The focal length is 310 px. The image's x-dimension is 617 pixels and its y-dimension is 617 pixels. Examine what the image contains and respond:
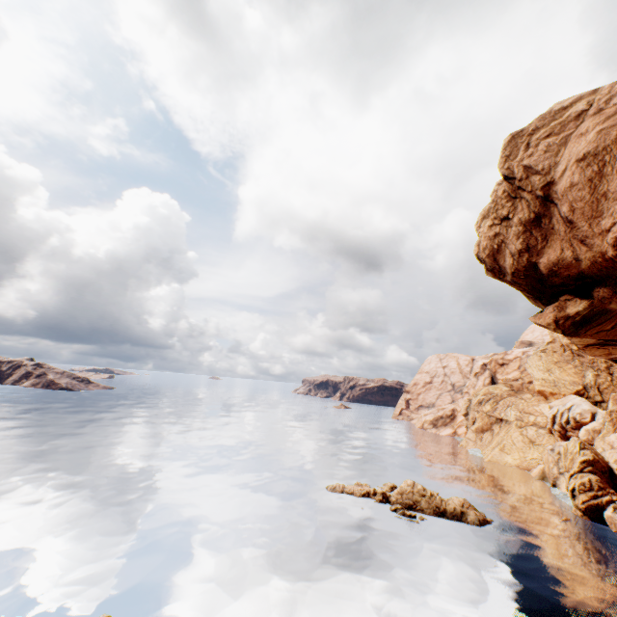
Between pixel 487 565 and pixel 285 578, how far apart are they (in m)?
16.1

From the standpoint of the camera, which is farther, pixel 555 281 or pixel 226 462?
pixel 226 462

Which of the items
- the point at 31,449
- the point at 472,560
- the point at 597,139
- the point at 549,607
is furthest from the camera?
the point at 31,449

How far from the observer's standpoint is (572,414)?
52.9m

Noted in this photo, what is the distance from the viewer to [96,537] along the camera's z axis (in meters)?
23.4

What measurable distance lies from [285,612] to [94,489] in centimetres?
2515

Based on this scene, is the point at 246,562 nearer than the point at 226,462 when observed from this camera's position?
Yes

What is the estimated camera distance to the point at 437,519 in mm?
31984

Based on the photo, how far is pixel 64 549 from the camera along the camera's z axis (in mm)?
21625

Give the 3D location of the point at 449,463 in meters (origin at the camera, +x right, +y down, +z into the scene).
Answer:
(25.72, 28.18, 56.19)

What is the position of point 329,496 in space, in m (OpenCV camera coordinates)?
(2.39, 21.65, 35.62)

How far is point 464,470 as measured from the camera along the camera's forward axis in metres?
51.8

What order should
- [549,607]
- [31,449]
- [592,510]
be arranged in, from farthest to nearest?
[31,449] → [592,510] → [549,607]

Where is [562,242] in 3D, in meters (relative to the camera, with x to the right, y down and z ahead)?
(15.44, -4.01, 18.75)

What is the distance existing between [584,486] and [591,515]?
9.45ft

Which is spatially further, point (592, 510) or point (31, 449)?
point (31, 449)

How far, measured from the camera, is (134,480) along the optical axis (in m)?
35.1

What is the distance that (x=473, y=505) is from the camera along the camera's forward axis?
36531 mm

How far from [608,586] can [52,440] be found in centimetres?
6737

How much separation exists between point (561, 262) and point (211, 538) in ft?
104

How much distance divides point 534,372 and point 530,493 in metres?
36.2

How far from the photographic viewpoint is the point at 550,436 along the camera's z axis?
194ft

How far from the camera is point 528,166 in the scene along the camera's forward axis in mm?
20359
